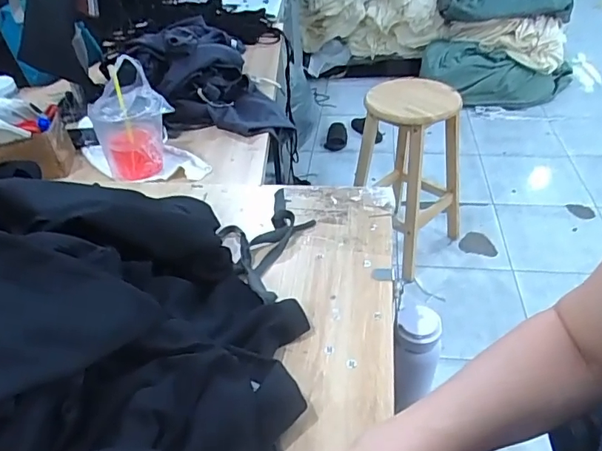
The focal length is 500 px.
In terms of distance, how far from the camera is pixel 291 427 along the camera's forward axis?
0.503 metres

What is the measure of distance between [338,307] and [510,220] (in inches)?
57.95

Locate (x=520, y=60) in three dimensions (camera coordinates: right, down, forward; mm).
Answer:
(1055, -791, 2413)

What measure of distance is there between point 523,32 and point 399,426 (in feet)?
7.914

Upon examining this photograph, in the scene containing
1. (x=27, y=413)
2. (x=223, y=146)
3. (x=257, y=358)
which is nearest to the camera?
(x=27, y=413)

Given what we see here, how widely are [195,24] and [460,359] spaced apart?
116.2cm

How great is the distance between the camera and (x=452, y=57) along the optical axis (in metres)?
2.464

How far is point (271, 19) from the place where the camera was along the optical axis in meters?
1.643

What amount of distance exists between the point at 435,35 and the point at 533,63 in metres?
0.505

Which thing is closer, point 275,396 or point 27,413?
point 27,413

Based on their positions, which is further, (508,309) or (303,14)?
(303,14)

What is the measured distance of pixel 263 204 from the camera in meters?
0.815

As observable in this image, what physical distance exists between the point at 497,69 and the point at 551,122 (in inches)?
14.05

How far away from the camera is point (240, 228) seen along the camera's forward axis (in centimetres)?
75.7

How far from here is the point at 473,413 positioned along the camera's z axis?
0.333 metres

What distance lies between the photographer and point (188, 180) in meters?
0.951

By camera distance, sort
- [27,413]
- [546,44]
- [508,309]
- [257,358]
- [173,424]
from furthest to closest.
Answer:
[546,44] > [508,309] > [257,358] > [173,424] > [27,413]

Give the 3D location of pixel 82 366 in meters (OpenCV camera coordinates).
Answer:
(-0.173, 0.111, 0.397)

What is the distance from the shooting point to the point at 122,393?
44.0 centimetres

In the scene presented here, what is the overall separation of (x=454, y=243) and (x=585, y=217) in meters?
0.516

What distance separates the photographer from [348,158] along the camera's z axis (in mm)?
2282

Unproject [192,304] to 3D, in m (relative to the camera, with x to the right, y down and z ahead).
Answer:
(-0.127, 0.093, 0.586)

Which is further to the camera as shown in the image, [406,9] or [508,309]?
[406,9]
